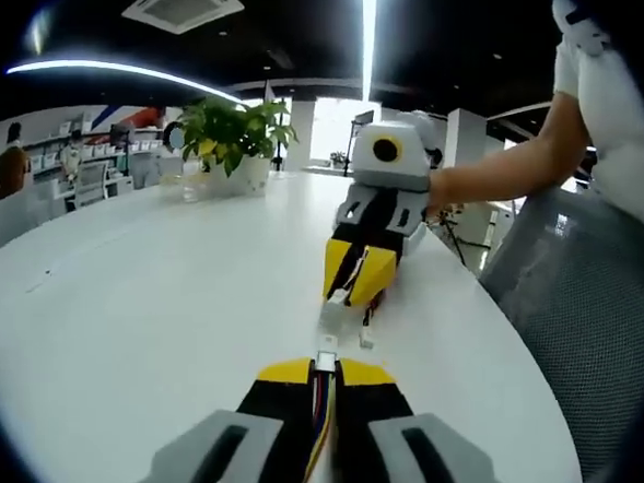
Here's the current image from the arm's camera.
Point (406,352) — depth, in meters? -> It's roughly 0.14 m from the lens.
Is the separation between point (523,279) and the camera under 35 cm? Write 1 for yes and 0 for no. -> 1
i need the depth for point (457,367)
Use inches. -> 5 in from the camera.
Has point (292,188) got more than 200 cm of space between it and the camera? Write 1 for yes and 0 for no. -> 0
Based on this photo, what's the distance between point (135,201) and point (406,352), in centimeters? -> 85 cm
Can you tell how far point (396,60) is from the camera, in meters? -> Somewhere near 3.04 m.
